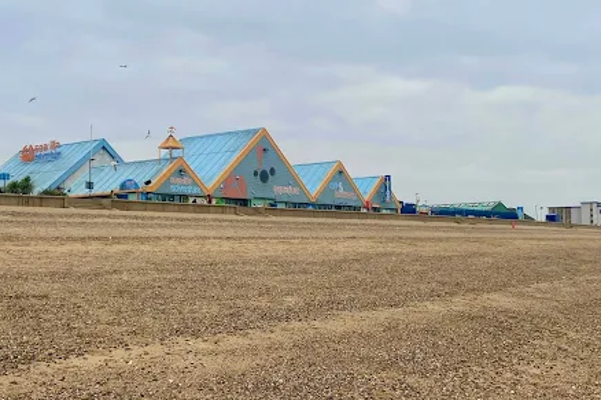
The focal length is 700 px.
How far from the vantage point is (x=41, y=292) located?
12.1m

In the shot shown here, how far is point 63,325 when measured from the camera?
10.1 meters

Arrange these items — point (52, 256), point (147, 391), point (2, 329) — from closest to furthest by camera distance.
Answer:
point (147, 391) < point (2, 329) < point (52, 256)

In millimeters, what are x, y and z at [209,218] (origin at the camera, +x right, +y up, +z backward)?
(-4551, -925, -34826)

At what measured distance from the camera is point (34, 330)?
31.7 feet

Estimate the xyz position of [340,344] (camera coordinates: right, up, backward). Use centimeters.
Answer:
(58, -211, -1038)

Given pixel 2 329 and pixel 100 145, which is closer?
pixel 2 329

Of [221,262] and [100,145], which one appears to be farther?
[100,145]

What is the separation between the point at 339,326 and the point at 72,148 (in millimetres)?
71558

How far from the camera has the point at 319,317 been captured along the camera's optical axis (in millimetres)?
12306

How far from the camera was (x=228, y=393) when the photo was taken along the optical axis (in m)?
7.73

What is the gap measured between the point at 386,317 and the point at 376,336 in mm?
1669

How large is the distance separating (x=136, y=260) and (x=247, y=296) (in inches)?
171

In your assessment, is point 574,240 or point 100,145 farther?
point 100,145

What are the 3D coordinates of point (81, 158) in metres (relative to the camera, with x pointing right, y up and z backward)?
(-23.32, 4.44, -73.49)

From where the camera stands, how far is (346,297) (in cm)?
1442

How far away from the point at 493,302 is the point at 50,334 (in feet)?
31.3

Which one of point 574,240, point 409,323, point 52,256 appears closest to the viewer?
point 409,323

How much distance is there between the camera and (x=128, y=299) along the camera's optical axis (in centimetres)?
1235

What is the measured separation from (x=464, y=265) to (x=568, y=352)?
37.9 ft

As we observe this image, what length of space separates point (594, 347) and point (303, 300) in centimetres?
515

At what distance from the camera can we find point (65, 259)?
15931 mm

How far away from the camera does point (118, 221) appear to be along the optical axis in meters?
26.6
